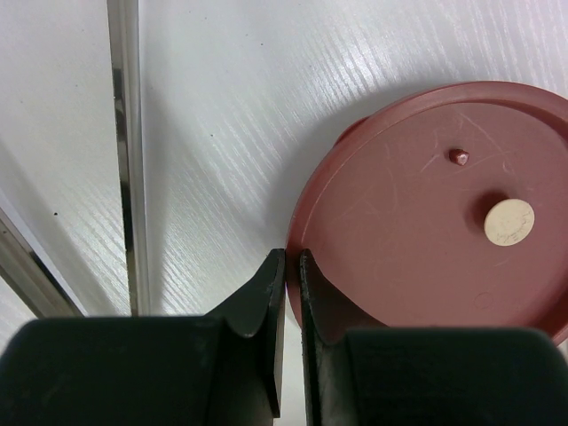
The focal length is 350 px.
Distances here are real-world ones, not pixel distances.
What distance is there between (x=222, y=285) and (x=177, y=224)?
3.6cm

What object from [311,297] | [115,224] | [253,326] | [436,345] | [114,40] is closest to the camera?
[436,345]

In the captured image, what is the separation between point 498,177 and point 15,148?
192 millimetres

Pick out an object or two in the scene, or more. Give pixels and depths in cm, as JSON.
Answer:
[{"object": "maroon lid", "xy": [417, 258], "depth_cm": 15.4}]

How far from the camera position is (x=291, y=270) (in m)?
0.12

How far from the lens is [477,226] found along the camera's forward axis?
0.488ft

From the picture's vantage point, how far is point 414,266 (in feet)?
0.51

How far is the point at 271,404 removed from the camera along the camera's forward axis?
2.66 inches

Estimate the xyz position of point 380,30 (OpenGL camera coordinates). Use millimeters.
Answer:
(36, 72, -136)

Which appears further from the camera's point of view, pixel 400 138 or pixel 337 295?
pixel 400 138

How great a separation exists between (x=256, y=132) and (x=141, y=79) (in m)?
0.05

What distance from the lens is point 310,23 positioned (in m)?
0.13

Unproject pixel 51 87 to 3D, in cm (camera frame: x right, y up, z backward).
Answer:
(-8.8, 4.7, -12.7)

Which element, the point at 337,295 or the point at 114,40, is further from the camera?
the point at 114,40

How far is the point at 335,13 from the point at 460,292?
0.13 m

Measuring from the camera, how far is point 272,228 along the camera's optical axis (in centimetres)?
15.8

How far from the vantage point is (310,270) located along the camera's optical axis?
117 mm

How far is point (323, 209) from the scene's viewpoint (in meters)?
0.14
